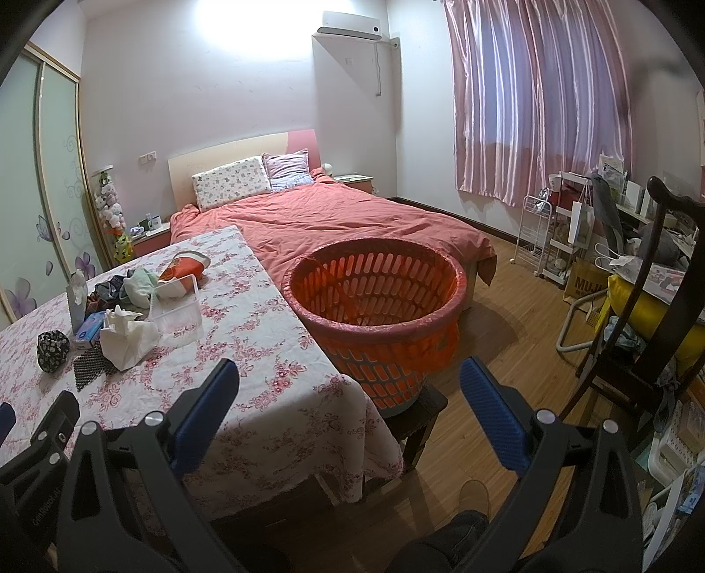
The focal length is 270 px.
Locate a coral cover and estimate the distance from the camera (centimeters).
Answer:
[335,221], 146.3 centimeters

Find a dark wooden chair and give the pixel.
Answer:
[673, 323]

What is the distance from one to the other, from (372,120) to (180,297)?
321.6 centimetres

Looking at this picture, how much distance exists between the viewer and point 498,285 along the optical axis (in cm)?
167.6

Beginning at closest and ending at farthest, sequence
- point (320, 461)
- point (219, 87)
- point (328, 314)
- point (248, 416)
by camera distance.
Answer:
point (248, 416)
point (320, 461)
point (328, 314)
point (219, 87)

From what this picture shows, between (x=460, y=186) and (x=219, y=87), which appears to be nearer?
(x=219, y=87)

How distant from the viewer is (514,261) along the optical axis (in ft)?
6.376

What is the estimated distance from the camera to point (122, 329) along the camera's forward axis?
0.238m

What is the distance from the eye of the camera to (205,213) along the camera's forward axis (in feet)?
6.281

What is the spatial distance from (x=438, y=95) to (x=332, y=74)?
1182mm

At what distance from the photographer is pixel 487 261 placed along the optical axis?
4.197ft

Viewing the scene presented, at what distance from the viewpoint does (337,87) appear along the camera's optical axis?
7.902ft

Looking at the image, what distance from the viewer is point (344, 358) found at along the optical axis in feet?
1.112

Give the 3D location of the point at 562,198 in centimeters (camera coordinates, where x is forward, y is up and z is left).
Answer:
(136.3, 61.8, -145.6)

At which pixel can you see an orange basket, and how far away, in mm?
[374,304], 577 mm

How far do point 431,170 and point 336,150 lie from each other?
1.107 meters

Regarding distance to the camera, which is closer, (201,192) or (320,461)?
(320,461)

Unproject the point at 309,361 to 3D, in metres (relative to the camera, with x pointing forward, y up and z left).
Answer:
(0.253, -0.071, 0.040)

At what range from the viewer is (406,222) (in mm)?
1326

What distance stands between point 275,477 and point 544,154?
2460mm
